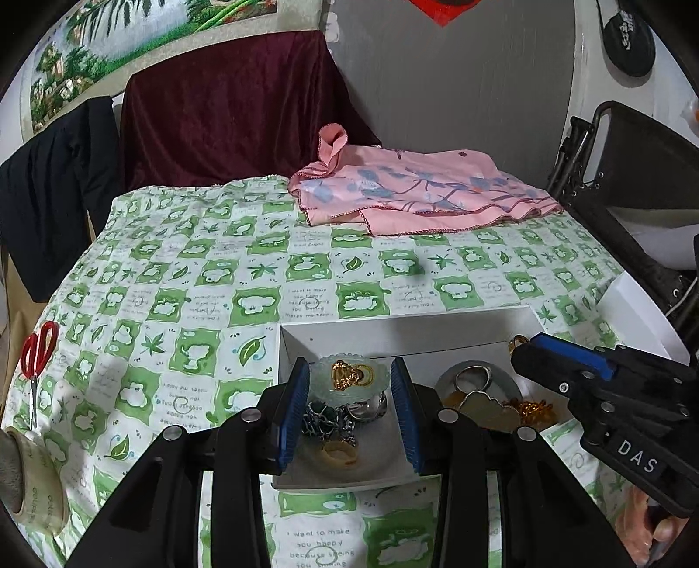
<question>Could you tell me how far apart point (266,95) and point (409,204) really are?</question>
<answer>31.2 centimeters.</answer>
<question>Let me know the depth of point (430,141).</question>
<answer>61.5 centimeters.</answer>
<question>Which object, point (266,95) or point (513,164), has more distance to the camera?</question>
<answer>Point (513,164).</answer>
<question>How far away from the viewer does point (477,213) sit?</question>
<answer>34.7 centimeters.</answer>
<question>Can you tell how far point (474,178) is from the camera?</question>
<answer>46.1 centimeters.</answer>
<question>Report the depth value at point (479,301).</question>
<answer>23.9 centimeters.</answer>
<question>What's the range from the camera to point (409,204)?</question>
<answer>31.9 centimeters.</answer>
